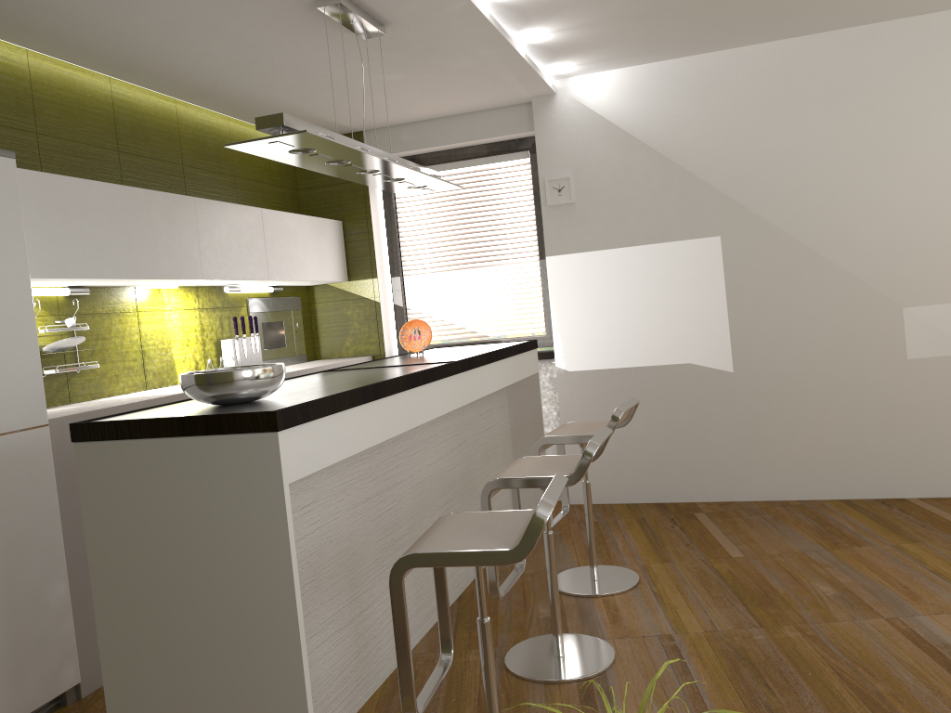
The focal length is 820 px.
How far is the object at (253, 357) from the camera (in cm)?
496.8
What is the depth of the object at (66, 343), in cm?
368.5
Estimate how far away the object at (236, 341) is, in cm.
484.9
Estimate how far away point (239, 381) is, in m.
2.464
